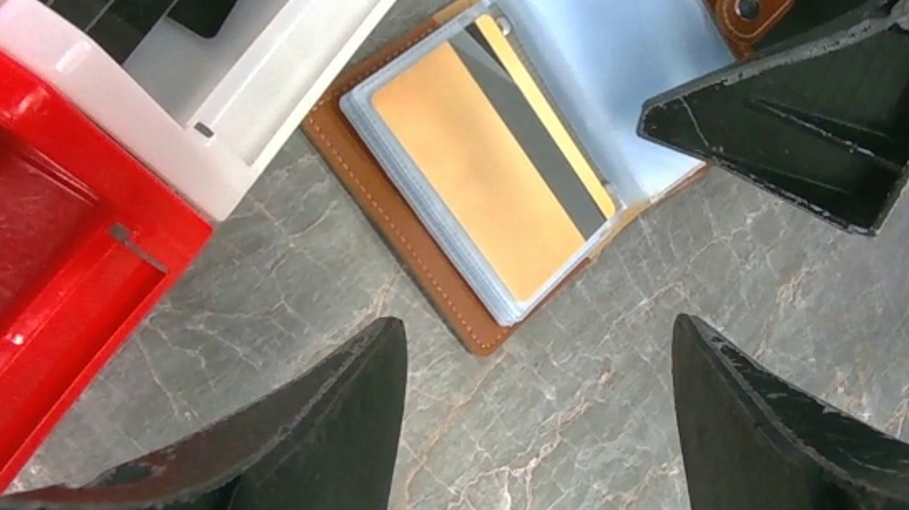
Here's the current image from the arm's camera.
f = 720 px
- forward end effector travel left to the stitched brown cover at 336,142: 0.09 metres
- the stitched brown cover at 336,142 left-right relation to gripper: left
